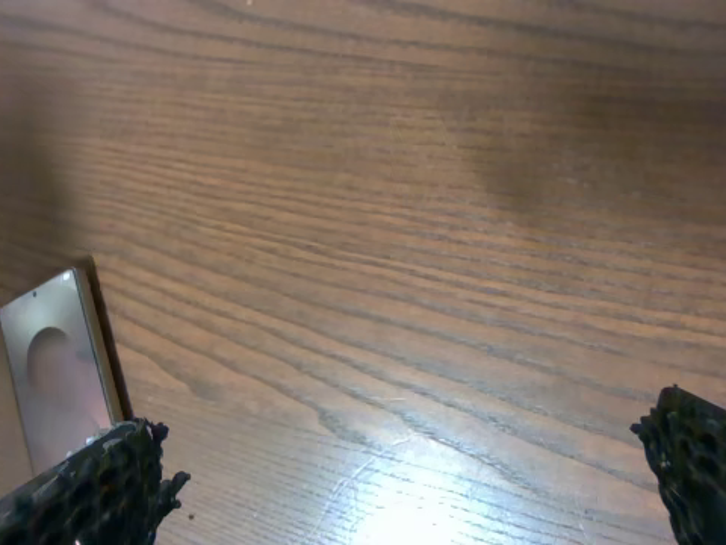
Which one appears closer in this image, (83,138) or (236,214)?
(236,214)

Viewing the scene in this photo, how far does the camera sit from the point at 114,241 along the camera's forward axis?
0.311 metres

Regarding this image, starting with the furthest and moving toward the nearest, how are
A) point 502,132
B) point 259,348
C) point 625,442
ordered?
1. point 259,348
2. point 502,132
3. point 625,442

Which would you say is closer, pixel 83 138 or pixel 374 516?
pixel 374 516

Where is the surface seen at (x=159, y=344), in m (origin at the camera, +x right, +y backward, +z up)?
(-0.119, -0.294, -0.042)

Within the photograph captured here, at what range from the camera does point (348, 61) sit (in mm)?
259

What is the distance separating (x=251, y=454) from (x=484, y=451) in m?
0.125

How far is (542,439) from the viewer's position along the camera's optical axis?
0.704ft

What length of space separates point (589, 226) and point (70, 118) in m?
0.326

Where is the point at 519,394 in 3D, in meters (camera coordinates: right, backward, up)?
(0.071, -0.219, -0.055)

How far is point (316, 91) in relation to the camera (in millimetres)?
265

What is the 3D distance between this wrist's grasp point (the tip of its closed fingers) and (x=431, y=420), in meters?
0.146

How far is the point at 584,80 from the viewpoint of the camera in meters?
0.216

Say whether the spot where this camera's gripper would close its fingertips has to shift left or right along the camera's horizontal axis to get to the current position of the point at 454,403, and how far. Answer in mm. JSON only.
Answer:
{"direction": "right", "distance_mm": 39}

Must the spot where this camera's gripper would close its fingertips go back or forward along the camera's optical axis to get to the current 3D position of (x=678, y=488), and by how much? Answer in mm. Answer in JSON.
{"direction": "back", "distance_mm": 23}

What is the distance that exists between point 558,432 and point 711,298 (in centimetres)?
8.4

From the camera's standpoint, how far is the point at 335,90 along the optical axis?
0.856 ft

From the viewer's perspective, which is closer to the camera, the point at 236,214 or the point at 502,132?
the point at 502,132

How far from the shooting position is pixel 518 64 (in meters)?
0.227

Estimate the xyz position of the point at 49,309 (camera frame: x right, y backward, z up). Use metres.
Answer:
(-0.195, -0.313, -0.023)

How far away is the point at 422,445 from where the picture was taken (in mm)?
234

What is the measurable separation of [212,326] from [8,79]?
24.6cm

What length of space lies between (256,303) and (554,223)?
6.26 inches

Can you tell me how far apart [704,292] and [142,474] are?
0.691ft

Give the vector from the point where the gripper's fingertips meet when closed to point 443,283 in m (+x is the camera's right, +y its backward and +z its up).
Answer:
(0.035, -0.140, 0.029)

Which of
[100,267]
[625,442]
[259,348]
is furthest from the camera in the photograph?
[100,267]

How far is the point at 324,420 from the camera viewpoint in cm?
25.3
